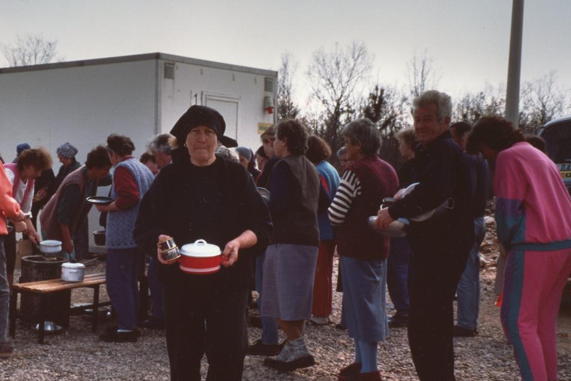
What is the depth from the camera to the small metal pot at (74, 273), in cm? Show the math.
Edges: (61, 272), (84, 272)
Physical size parallel to the image plane ≈ 21.7 cm
Size in the image = 84 − 61 = 23 px
Focal length ≈ 710 px
Depth = focal length × physical size ÷ size in the image = 710 × 21.7 ÷ 23 = 669.9 cm
